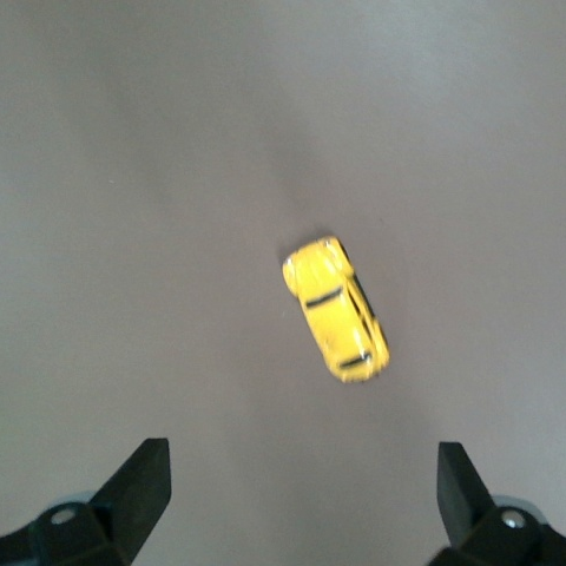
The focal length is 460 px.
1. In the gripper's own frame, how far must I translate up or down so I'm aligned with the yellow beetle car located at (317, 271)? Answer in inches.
up 2.0in
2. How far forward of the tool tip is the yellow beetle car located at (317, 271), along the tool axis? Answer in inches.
5.9in
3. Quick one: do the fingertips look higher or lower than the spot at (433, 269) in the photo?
lower
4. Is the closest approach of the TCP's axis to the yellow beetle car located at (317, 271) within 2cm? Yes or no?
no
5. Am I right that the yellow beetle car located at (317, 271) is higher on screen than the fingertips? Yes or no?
yes
